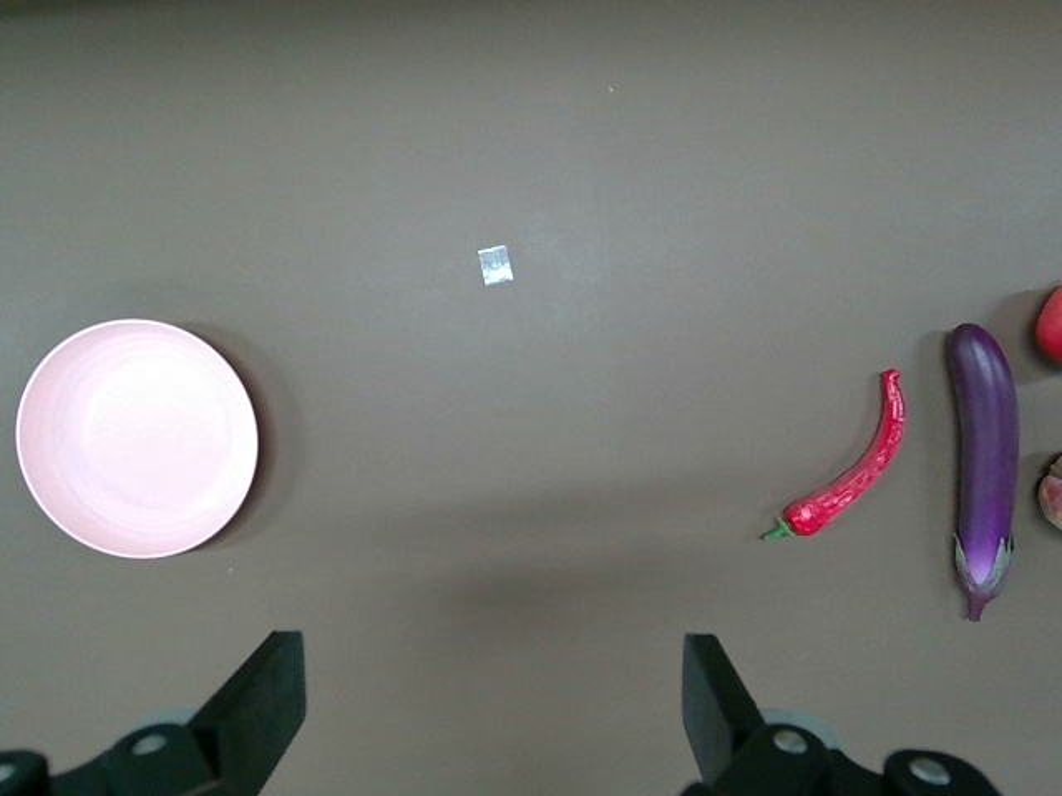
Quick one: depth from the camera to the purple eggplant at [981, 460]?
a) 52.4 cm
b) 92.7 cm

a)

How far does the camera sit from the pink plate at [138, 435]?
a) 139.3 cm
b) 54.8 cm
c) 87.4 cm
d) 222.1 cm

b)

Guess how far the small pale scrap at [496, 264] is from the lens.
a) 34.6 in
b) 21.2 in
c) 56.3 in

b)

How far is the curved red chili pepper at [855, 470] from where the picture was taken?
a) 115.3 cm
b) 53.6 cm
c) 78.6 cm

b)

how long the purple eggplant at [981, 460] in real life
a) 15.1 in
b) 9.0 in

b)

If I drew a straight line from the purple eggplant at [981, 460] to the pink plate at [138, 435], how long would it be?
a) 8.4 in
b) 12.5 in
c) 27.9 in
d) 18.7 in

c)

